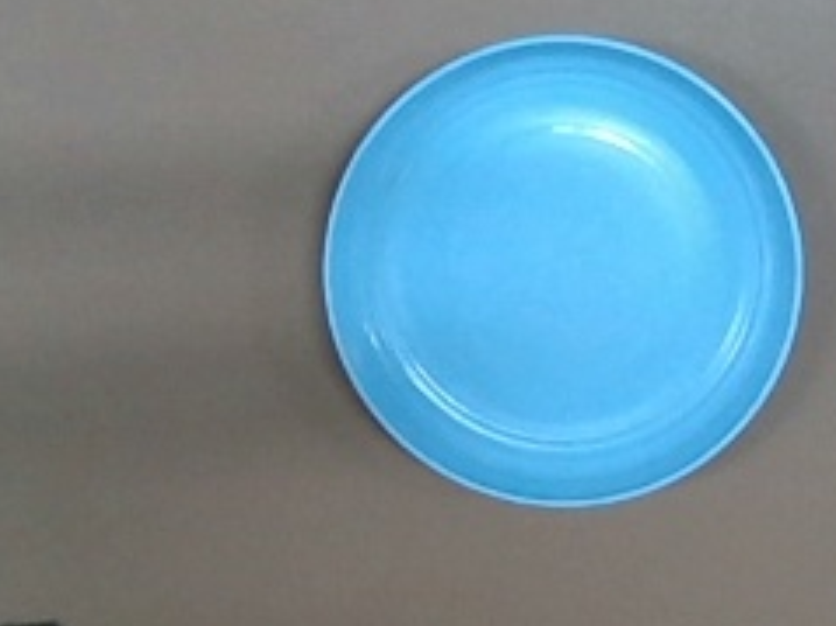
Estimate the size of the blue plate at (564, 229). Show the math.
Actual size ~ 19.8 cm
Opposite edges: (327, 271), (802, 271)
Apparent size = 802 - 327 = 475 px
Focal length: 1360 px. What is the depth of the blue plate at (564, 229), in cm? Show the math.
Distance = focal length * actual size / apparent size = 1360 * 19.8 / 475 = 56.7 cm
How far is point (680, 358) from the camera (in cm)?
57.9
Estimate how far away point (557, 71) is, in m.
0.56
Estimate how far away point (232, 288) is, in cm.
58.7
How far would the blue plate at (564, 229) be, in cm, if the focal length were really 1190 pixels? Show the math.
Distance = focal length * actual size / apparent size = 1190 * 19.8 / 475 = 49.6 cm
